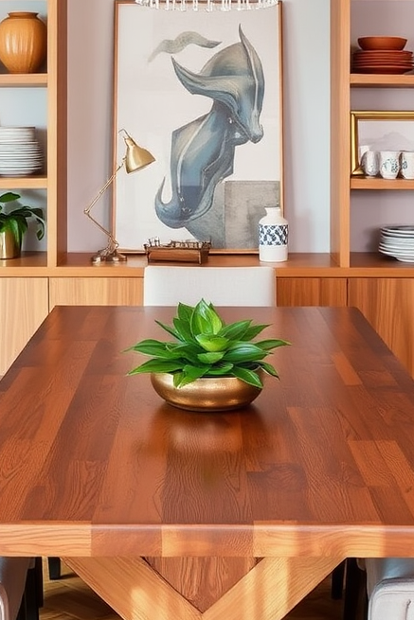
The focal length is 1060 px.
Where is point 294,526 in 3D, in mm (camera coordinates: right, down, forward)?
(141, 348, 1780)

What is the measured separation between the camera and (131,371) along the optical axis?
99.1 inches

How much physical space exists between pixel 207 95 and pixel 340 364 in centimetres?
204

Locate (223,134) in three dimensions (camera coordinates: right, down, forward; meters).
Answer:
(0.07, -0.76, 4.55)

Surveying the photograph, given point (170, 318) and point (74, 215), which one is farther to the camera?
point (74, 215)

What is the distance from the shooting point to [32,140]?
14.5 ft

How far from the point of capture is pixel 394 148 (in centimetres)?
455

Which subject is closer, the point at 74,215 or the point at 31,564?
the point at 31,564

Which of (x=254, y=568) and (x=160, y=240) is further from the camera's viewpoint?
(x=160, y=240)

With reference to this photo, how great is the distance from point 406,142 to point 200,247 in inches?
40.3

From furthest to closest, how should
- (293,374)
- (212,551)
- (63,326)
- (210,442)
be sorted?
1. (63,326)
2. (293,374)
3. (210,442)
4. (212,551)

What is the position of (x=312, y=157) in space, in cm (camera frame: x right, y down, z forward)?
(46, -67, 462)

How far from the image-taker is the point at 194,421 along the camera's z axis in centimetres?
237

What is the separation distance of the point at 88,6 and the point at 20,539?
3.24 meters

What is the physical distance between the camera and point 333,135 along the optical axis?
174 inches

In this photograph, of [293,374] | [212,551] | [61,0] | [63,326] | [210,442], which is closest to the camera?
[212,551]

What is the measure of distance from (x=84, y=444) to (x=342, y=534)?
619 millimetres

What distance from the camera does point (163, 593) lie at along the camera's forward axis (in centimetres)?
223

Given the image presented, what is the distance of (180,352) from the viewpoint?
2.38 m

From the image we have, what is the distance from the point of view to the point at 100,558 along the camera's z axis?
6.88 ft

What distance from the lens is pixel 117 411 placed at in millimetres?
2410

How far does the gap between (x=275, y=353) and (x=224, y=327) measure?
0.49 m

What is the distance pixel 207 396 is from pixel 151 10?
2597mm
